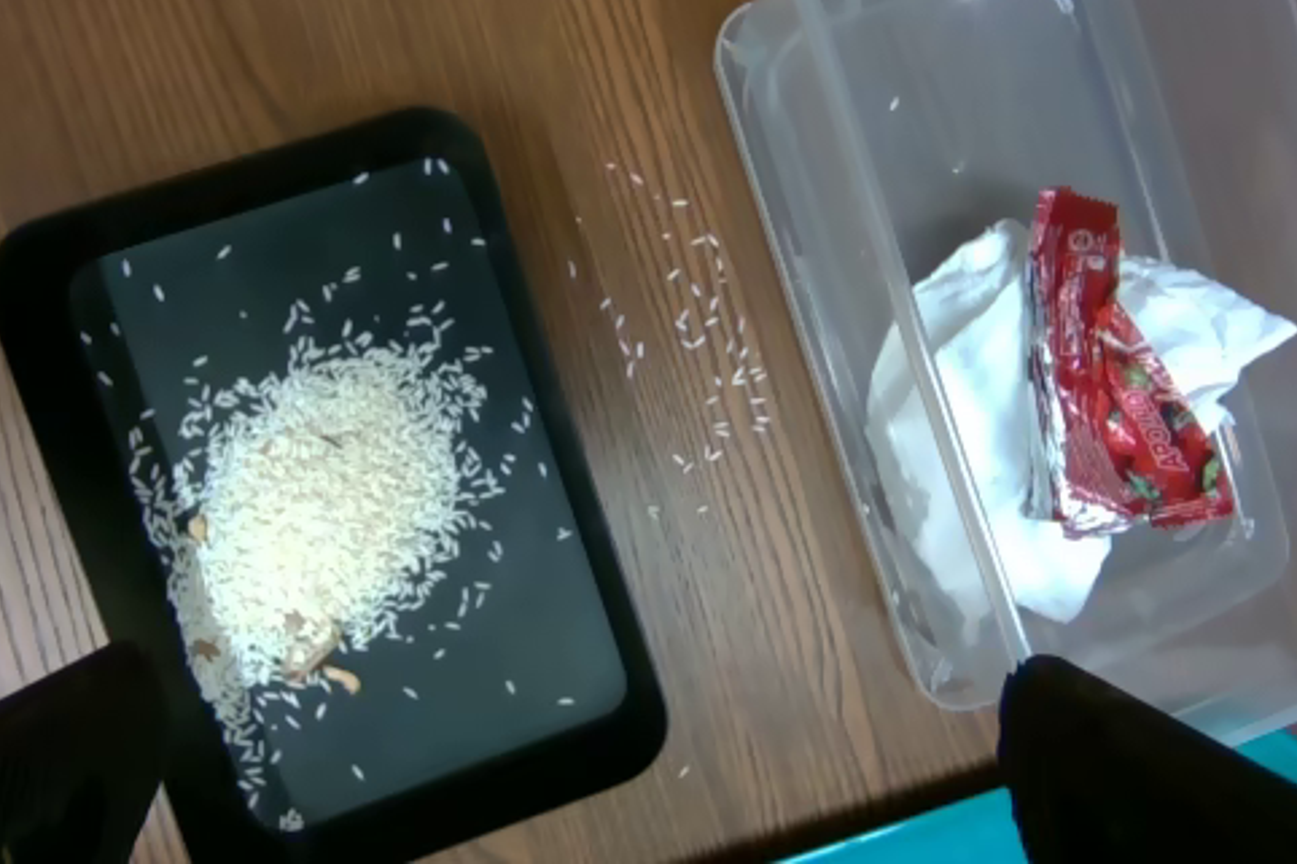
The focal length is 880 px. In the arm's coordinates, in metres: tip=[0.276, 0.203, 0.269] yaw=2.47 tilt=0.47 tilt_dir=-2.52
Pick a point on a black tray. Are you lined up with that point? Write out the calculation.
Black tray: pixel (474, 754)
Where the gripper would land: (498, 459)
Gap right in the image ≈ -0.009 m
Gap up in the image ≈ -0.125 m
Image right, in the arm's axes = (cos(yaw), sin(yaw)) = (cos(2.47), sin(2.47)) = (-0.783, 0.622)
Image up, in the arm's axes = (-sin(yaw), cos(yaw)) = (-0.622, -0.783)
Move = gap right · image right + gap up · image up = -0.009 · (-0.783, 0.622) + (-0.125) · (-0.622, -0.783) = (0.085, 0.092) m
Target = tip + move = (0.276, 0.203) + (0.085, 0.092) = (0.361, 0.295) m
Length of the move = √(0.085² + 0.092²) = 0.125 m
Lined up (within 0.02 m)? 0.125 ≥ 0.02, so no
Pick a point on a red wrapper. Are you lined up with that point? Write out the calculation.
Red wrapper: pixel (1128, 464)
Where the gripper would land: (498, 459)
Gap right in the image ≈ 0.237 m
Gap up in the image ≈ 0.003 m
Image right, in the arm's axes = (cos(yaw), sin(yaw)) = (cos(2.47), sin(2.47)) = (-0.783, 0.622)
Image up, in the arm's axes = (-sin(yaw), cos(yaw)) = (-0.622, -0.783)
Move = gap right · image right + gap up · image up = 0.237 · (-0.783, 0.622) + 0.003 · (-0.622, -0.783) = (-0.187, 0.145) m
Target = tip + move = (0.276, 0.203) + (-0.187, 0.145) = (0.089, 0.348) m
Length of the move = √((-0.187)² + 0.145²) = 0.237 m
Lined up (within 0.02 m)? 0.237 ≥ 0.02, so no
